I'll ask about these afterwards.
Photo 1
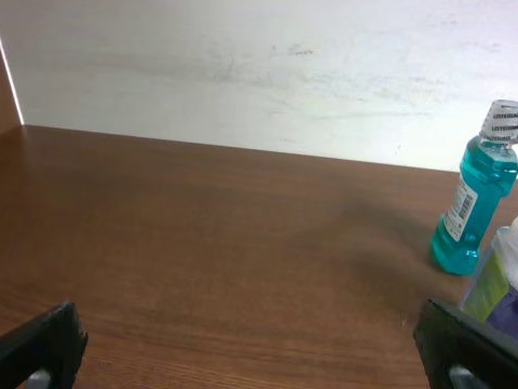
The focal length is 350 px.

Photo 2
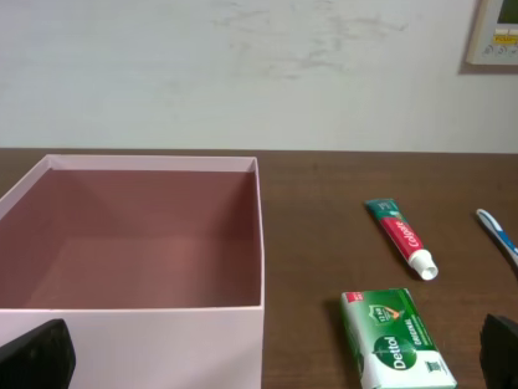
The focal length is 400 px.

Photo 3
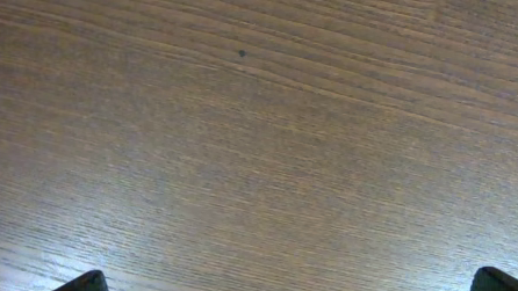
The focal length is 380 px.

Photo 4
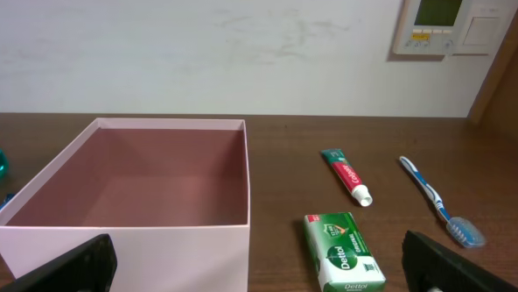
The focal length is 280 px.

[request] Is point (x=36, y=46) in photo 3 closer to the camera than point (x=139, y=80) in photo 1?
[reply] Yes
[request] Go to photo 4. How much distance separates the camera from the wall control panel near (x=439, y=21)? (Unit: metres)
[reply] Approximately 0.573 metres
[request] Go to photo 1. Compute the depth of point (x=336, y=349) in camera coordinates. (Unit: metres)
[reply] Approximately 0.287 metres
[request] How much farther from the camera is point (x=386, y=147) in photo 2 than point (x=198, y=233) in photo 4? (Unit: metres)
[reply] 0.431 metres
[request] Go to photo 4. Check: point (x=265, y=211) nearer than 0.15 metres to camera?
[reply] No
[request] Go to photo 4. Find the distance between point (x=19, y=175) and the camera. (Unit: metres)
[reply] Approximately 0.400 metres
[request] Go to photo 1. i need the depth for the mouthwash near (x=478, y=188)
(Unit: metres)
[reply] Approximately 0.329 metres
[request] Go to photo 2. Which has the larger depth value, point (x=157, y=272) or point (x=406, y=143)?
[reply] Point (x=406, y=143)
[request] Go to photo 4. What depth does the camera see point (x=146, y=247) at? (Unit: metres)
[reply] Approximately 0.214 metres
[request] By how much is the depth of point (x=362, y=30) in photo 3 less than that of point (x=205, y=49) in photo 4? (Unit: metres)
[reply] 0.350 metres
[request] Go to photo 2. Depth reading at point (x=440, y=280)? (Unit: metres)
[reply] Approximately 0.372 metres
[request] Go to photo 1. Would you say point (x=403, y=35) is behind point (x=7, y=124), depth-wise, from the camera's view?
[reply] No
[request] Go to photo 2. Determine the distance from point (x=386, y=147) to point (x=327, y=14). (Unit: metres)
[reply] Approximately 0.227 metres
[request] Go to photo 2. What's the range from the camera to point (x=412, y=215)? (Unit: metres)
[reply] Approximately 0.473 metres
